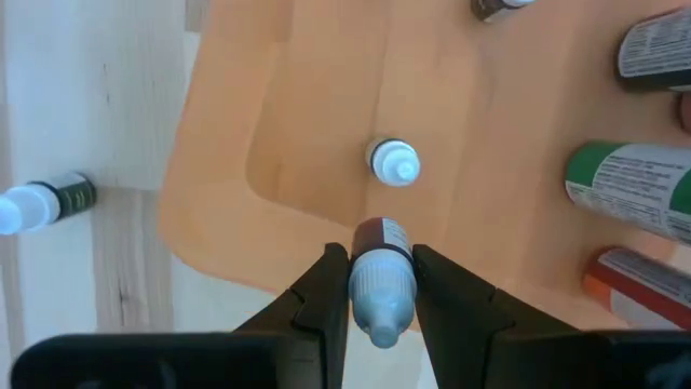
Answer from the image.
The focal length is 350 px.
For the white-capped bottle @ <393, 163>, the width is 0.019 m.
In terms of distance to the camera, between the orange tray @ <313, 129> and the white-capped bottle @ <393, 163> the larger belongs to the orange tray.
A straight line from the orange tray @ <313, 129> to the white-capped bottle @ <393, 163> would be 0.051 m long.
